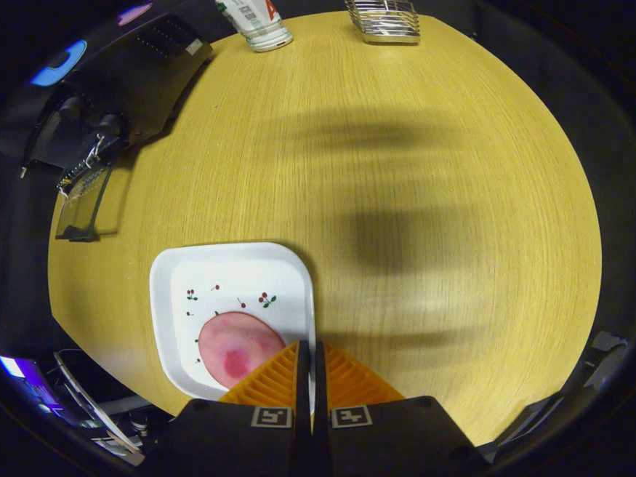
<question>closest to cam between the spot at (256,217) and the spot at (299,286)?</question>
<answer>the spot at (299,286)</answer>
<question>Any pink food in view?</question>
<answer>yes</answer>
